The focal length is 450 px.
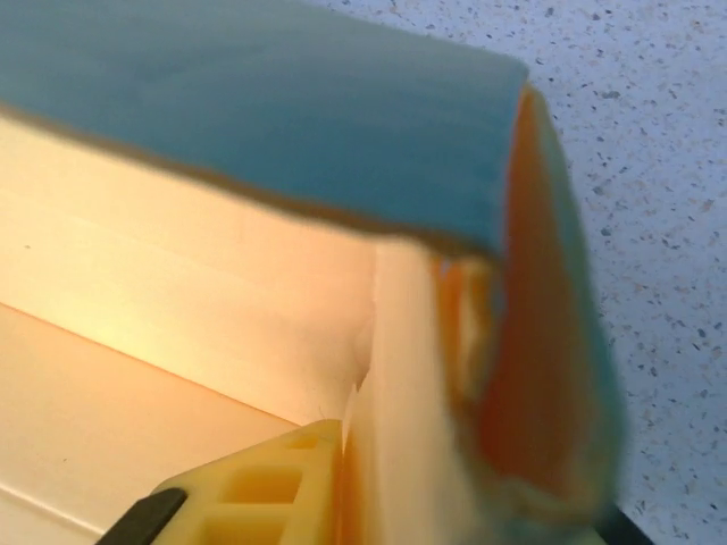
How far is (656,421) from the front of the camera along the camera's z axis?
0.16m

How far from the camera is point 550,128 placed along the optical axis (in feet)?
0.60

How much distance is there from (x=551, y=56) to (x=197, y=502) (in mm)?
208

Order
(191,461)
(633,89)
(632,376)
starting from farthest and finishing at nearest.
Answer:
(633,89) > (632,376) > (191,461)

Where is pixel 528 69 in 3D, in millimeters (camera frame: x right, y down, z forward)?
(70, -89, 189)

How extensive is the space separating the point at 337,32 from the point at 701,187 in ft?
0.55

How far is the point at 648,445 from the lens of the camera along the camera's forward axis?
0.517 feet

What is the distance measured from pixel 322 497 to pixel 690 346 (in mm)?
163

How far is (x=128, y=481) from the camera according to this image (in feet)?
0.44

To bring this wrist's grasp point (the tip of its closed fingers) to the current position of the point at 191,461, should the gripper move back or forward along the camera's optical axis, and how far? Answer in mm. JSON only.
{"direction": "forward", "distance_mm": 46}

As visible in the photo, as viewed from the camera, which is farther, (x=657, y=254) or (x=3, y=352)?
(x=657, y=254)

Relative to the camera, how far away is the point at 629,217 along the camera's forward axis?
0.17 meters

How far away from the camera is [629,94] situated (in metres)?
0.19

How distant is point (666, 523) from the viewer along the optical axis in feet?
0.50

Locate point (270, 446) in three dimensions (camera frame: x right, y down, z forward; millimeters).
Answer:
(-17, 30, 78)

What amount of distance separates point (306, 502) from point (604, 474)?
138mm

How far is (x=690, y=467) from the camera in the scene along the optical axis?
6.14 inches

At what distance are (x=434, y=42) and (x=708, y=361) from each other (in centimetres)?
16.9

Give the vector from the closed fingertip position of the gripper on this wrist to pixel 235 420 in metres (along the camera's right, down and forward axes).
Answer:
(-0.043, 0.011, 0.049)

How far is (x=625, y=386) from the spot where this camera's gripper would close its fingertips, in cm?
11.7

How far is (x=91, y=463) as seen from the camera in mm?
135

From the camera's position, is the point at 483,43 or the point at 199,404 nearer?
the point at 199,404

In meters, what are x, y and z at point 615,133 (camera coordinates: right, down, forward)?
(0.104, -0.060, 0.183)

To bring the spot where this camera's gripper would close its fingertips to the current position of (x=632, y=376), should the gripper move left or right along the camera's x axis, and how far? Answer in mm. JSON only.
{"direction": "right", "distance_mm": 97}

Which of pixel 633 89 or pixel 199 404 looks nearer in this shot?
pixel 199 404

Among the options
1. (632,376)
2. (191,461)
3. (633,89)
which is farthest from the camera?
(633,89)
